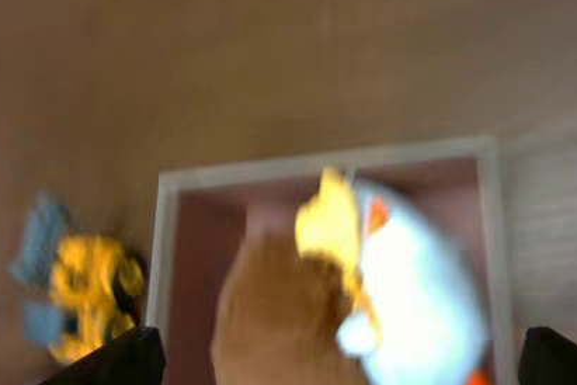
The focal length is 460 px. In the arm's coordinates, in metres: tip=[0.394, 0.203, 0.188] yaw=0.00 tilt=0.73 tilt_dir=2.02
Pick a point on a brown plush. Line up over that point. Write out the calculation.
Brown plush: at (289, 378)
Spot straight below the gripper: (437, 317)
Gap right in the image ≈ -0.073 m
Gap up in the image ≈ -0.031 m
Image right, in the arm's axes = (cos(yaw), sin(yaw)) = (cos(0.00), sin(0.00)) = (1.000, 0.000)
Image up, in the arm's axes = (-sin(yaw), cos(yaw)) = (0.000, 1.000)
Move = gap right × image right + gap up × image up = -0.073 × (1.000, 0.000) + (-0.031) × (0.000, 1.000) = (-0.073, -0.031) m
Goal = tip + move = (0.394, 0.203) + (-0.073, -0.031) = (0.321, 0.172) m
Distance to move = √((-0.073)² + (-0.031)²) = 0.079 m
Lined up before moving (within 0.02 m)? 0.079 ≥ 0.02, so no
